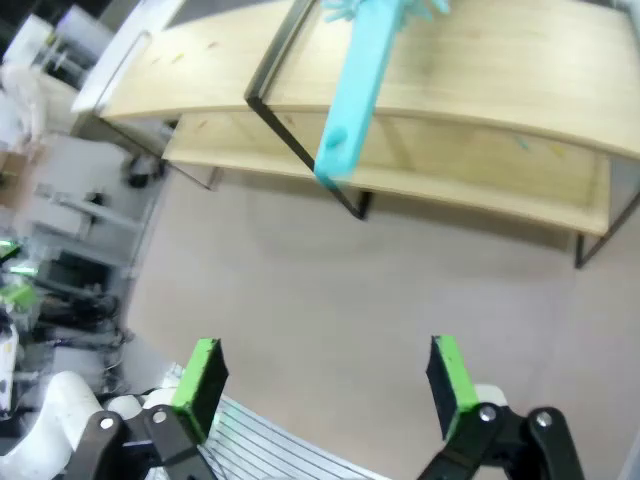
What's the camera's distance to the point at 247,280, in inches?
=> 29.3 in
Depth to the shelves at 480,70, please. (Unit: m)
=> 0.280 m
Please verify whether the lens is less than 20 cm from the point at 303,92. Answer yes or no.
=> no
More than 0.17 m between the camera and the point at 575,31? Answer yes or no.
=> yes
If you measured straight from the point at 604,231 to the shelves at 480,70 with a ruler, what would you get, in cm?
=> 25.4 cm
